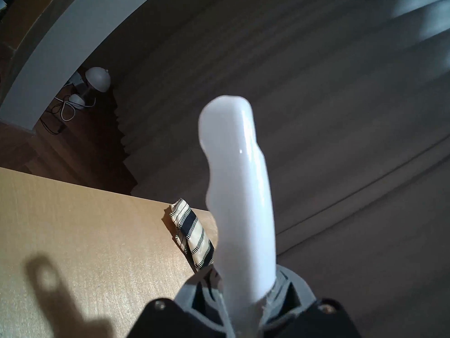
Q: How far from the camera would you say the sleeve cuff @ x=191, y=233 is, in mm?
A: ~290 millimetres.
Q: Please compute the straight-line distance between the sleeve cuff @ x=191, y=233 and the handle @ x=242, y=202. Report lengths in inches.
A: ~8.7 inches.
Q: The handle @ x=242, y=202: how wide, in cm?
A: ~2.5 centimetres.
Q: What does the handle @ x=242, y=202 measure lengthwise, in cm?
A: ~8.7 centimetres.
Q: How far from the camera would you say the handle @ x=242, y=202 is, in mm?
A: ~86 millimetres.
